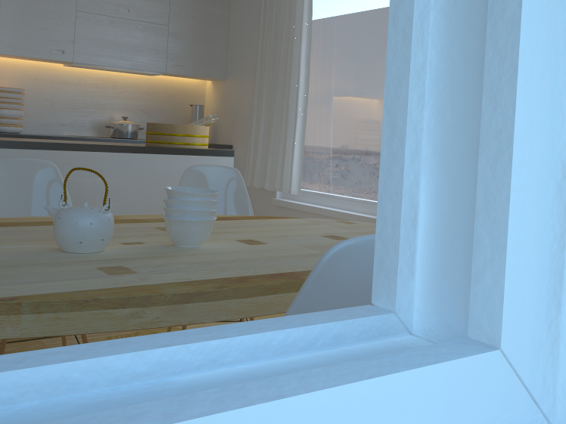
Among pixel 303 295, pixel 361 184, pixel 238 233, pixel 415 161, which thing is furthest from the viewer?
pixel 361 184

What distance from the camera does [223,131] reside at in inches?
246

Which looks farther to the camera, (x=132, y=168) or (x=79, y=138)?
(x=79, y=138)

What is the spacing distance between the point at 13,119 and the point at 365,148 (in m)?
2.77

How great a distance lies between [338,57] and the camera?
4.97 meters

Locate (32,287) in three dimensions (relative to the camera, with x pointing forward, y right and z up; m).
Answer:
(1.35, -0.48, -0.14)

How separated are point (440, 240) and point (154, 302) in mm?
1182

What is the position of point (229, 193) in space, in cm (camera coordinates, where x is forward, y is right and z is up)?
(313, -25, 9)

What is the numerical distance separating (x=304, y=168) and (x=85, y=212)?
3732 mm

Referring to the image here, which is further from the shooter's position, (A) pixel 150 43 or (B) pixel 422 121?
(A) pixel 150 43

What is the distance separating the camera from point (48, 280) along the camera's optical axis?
1.41 meters

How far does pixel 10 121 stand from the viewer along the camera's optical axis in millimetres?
5317

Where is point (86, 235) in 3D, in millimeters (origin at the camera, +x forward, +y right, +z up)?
(1691, -481, -55)

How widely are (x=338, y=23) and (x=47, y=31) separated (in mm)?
2293

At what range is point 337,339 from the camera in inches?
8.0

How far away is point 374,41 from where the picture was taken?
4639 millimetres

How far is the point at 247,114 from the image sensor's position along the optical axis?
589 centimetres

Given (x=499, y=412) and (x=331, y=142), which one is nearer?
(x=499, y=412)

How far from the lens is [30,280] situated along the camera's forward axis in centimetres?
140

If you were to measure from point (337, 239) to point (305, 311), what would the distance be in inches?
44.5

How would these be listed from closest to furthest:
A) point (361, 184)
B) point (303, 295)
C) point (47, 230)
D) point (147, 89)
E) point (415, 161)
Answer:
point (415, 161)
point (303, 295)
point (47, 230)
point (361, 184)
point (147, 89)

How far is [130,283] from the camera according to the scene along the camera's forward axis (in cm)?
142

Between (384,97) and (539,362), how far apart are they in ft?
0.31
